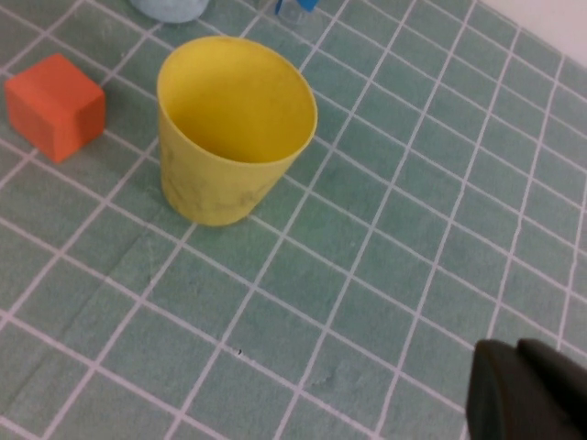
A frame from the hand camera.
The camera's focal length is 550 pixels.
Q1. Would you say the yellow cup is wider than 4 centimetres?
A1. Yes.

